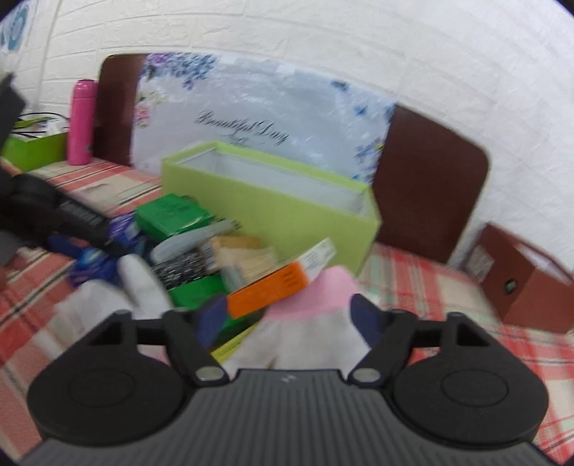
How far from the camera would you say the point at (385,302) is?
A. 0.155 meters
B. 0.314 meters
B. 0.314 meters
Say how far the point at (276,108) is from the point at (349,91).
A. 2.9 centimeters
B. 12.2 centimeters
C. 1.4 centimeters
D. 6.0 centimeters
B. 12.2 centimeters
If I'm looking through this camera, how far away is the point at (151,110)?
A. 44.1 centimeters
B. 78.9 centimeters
A. 44.1 centimeters
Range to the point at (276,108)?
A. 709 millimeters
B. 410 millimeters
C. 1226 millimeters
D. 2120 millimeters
B. 410 millimeters
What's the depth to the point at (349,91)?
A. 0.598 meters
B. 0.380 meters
B. 0.380 meters
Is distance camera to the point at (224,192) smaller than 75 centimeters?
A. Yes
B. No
A. Yes
